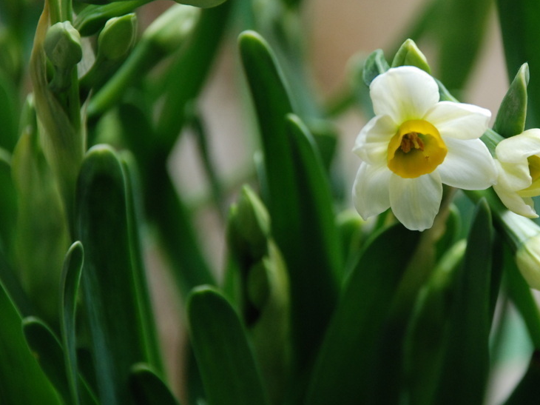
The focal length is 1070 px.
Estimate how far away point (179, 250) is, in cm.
37.4
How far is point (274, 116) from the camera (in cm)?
31.5
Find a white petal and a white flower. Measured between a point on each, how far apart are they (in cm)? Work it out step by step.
White petal: at (459, 119), depth ≈ 23.1 cm
White flower: at (418, 148), depth ≈ 25.0 cm
Offset across the image ≈ 1.1 cm
Depth offset = 25.0 − 23.1 = 1.9 cm
Straight-line distance = √(offset across the image² + depth offset²) = √(1.1² + 1.9²) = 2.2 cm
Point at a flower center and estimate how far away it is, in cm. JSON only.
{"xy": [416, 149], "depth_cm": 24.9}
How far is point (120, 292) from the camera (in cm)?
28.2
